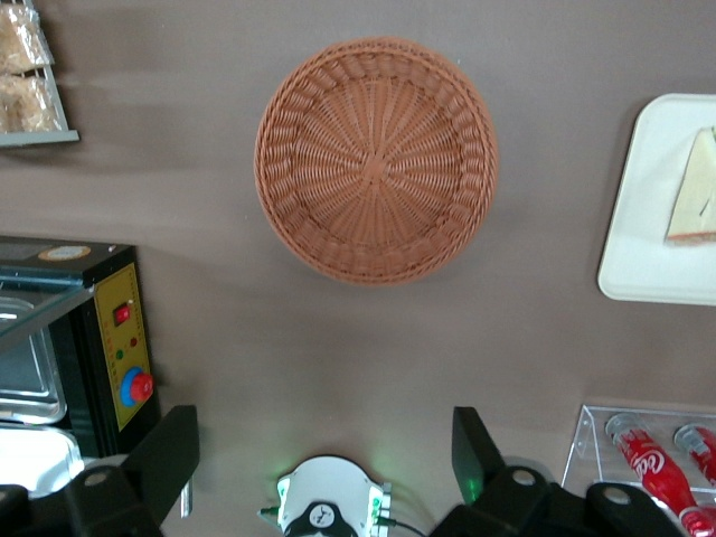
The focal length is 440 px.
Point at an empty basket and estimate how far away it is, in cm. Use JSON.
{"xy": [376, 158], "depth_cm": 56.1}
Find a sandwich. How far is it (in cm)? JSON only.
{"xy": [696, 201], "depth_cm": 55.6}
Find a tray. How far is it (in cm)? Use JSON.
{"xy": [648, 256], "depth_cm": 58.5}
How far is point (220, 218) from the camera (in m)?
0.619
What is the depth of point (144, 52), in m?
0.548
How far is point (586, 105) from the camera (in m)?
0.529
